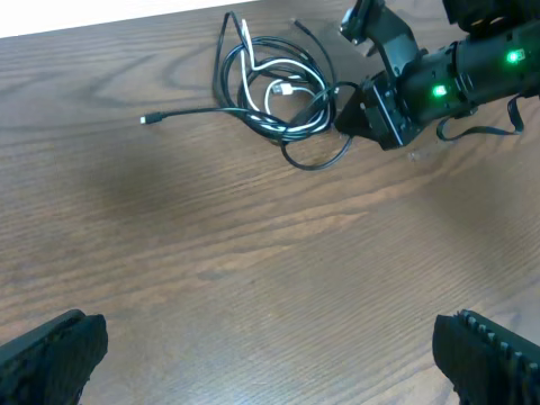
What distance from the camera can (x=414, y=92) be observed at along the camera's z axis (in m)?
0.319

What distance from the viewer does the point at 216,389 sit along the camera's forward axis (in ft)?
1.063

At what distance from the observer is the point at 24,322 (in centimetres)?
31.1

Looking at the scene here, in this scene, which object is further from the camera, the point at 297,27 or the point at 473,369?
the point at 297,27

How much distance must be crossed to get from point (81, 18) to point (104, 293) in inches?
13.11

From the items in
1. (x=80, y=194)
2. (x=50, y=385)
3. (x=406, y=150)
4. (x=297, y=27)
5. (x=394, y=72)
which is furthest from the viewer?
(x=297, y=27)

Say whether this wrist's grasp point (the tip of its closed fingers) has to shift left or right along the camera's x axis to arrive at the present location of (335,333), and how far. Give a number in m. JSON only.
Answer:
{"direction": "right", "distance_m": 0.067}

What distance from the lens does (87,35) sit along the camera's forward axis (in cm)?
44.3

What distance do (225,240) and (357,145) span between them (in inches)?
8.39

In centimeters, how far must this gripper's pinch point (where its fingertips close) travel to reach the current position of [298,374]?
28.3

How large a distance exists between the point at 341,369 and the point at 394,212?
0.632 ft

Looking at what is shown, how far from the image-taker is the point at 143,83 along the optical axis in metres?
0.434

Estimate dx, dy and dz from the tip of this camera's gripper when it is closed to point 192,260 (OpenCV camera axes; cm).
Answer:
(-7.6, 2.4, 27.0)

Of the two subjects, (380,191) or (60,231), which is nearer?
(60,231)

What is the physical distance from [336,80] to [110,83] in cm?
29.2

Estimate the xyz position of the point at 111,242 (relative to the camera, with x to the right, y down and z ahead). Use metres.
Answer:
(-0.153, 0.039, 0.354)

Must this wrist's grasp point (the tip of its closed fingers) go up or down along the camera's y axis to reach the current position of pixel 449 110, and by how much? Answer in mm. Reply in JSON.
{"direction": "up", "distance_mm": 112}

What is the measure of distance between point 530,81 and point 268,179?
256 millimetres

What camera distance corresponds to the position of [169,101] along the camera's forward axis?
43.2 cm

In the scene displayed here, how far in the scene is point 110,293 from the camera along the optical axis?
33.6cm

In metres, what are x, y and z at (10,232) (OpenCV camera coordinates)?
(-0.240, 0.028, 0.337)

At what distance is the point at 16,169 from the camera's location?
0.361 meters

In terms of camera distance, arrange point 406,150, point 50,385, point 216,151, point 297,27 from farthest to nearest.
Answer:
point 297,27, point 406,150, point 216,151, point 50,385

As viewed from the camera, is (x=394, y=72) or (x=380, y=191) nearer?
(x=394, y=72)

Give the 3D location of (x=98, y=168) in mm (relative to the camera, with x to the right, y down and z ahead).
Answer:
(-179, -36, 381)

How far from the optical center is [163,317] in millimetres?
338
